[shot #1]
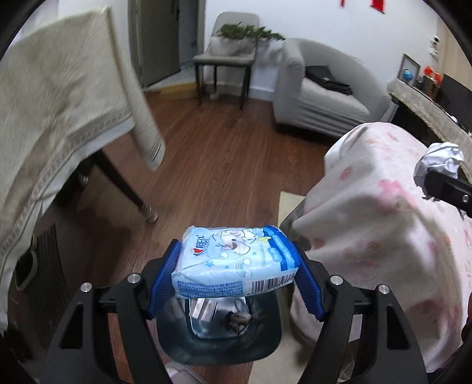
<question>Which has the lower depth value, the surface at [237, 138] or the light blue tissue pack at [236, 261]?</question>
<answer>light blue tissue pack at [236, 261]</answer>
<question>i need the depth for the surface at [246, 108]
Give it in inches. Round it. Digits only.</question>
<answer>52</answer>
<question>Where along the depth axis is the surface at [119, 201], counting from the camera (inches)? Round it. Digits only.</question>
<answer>28</answer>
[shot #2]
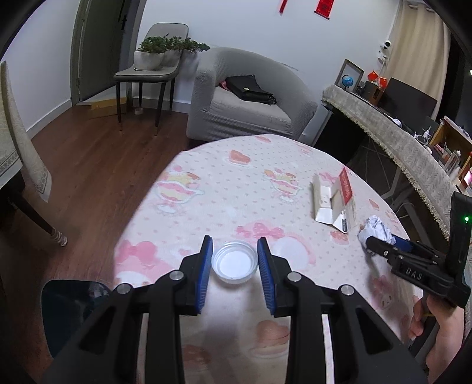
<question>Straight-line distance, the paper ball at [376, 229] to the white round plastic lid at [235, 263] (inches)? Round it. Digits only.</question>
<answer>8</answer>
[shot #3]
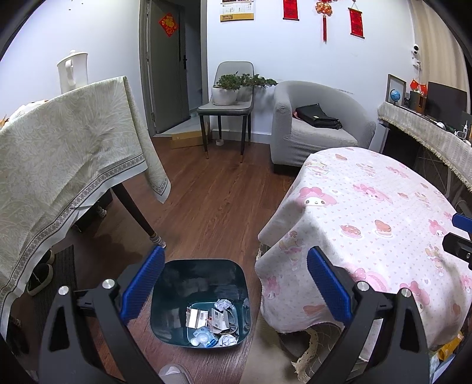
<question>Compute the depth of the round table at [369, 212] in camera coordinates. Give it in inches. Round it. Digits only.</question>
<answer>8</answer>
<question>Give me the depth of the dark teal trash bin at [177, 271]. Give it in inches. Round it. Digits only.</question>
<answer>18</answer>
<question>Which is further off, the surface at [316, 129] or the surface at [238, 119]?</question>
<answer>surface at [238, 119]</answer>
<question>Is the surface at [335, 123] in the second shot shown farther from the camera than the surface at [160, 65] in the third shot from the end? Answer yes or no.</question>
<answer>No</answer>
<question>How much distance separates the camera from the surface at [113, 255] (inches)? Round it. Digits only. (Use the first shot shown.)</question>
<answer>22</answer>
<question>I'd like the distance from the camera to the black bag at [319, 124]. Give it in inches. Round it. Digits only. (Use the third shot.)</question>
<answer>43</answer>
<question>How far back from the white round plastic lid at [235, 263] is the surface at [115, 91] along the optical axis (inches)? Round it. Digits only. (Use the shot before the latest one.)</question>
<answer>57</answer>
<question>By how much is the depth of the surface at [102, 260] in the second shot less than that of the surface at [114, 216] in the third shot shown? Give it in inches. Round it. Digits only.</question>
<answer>16</answer>
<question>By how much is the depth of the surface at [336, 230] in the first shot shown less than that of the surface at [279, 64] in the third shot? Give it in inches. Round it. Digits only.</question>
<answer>41</answer>
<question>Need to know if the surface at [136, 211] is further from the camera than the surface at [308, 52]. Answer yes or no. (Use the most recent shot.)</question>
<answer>No</answer>
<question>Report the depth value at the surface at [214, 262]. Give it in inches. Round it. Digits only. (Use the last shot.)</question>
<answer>17</answer>
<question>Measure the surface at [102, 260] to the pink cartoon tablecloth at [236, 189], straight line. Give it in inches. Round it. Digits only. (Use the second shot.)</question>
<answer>25</answer>
